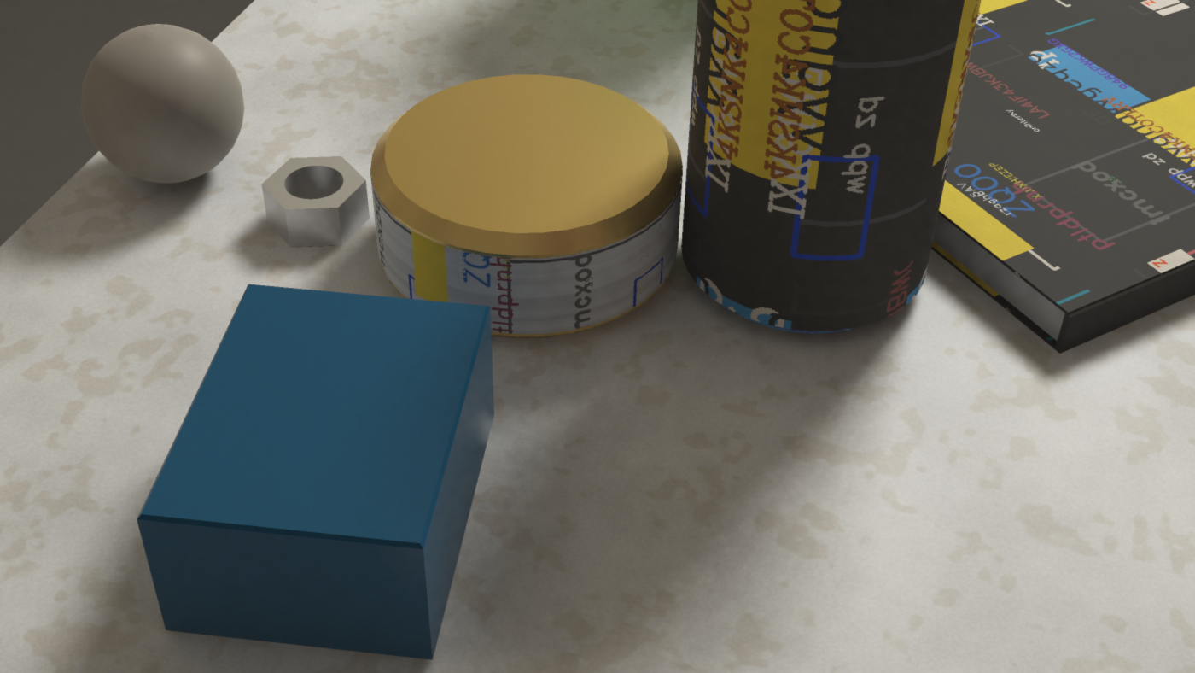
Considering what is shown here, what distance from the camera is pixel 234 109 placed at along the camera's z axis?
444mm

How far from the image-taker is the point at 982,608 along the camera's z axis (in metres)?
0.341

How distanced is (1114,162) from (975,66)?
6.3cm

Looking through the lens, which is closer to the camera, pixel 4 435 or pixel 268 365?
pixel 268 365

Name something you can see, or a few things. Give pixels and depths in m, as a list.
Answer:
- can [528,202]: 0.396 m
- ball [162,103]: 0.428 m

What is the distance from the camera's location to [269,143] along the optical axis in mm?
477

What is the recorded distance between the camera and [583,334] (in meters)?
0.410

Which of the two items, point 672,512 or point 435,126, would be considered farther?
point 435,126

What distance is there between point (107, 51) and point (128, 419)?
11.7 cm

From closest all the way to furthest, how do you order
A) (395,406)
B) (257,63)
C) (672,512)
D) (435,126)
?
(395,406) → (672,512) → (435,126) → (257,63)

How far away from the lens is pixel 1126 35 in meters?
0.511

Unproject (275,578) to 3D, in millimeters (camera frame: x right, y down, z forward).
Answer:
(-66, 50, 315)

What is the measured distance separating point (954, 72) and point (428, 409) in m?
0.150

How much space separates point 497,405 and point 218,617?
0.307 ft

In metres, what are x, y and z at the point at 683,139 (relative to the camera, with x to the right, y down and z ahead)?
(0.027, -0.062, 0.483)

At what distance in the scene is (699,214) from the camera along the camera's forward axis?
0.404 metres

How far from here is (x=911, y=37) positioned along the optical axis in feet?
1.146

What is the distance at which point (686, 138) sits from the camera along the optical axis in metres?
0.483
